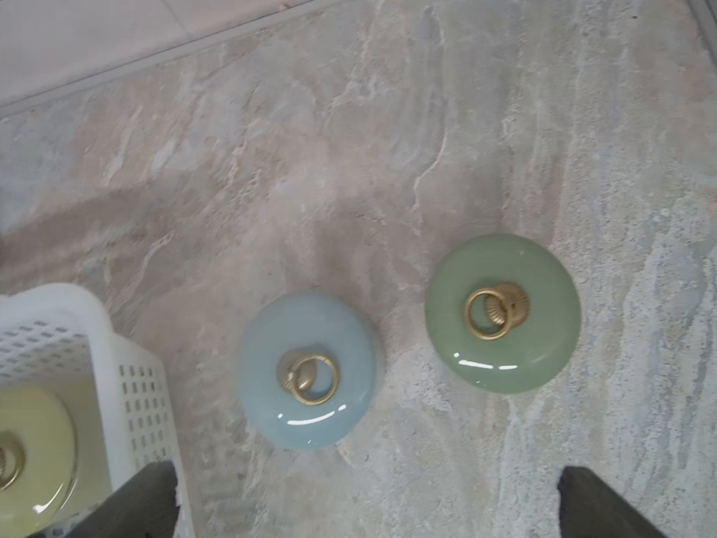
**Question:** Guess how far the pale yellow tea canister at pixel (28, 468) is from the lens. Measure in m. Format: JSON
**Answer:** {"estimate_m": 0.221}

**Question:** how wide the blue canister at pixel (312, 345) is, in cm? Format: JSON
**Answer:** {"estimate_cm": 7.9}

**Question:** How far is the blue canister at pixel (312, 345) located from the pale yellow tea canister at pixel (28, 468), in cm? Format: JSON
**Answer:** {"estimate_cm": 17.1}

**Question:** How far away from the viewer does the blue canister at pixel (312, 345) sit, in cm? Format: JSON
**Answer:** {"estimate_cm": 21.8}

